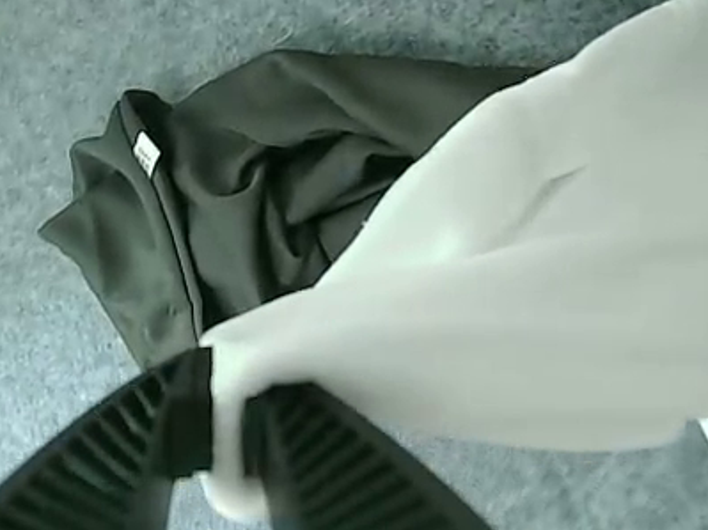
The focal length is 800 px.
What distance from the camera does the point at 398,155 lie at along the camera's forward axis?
30.0 centimetres

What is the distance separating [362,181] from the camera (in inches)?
12.32

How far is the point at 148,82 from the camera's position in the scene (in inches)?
15.36

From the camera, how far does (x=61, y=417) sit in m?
0.413

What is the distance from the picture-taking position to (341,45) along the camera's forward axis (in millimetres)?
342

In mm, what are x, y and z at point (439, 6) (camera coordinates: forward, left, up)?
(323, -34, 104)

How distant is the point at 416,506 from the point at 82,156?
12.18 inches

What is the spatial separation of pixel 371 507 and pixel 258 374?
35 mm

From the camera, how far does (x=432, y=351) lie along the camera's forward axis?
132 mm

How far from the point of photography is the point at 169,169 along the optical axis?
0.335m

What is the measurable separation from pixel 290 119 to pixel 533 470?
16.1 cm

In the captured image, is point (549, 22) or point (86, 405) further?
point (86, 405)

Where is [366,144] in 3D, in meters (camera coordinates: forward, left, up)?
(0.303, -0.005, 0.046)

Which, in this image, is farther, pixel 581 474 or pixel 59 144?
pixel 59 144

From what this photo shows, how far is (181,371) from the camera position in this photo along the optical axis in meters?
0.125

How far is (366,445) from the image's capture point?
10.7 cm

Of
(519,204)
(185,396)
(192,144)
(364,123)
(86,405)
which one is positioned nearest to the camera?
(185,396)

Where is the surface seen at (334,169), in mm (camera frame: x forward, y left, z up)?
(312, 8, 37)

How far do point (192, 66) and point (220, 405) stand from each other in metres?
0.286

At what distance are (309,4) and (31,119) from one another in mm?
181

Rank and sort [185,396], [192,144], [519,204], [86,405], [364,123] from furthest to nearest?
1. [86,405]
2. [192,144]
3. [364,123]
4. [519,204]
5. [185,396]

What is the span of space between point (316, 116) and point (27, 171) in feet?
0.679

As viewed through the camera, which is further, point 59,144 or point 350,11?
point 59,144
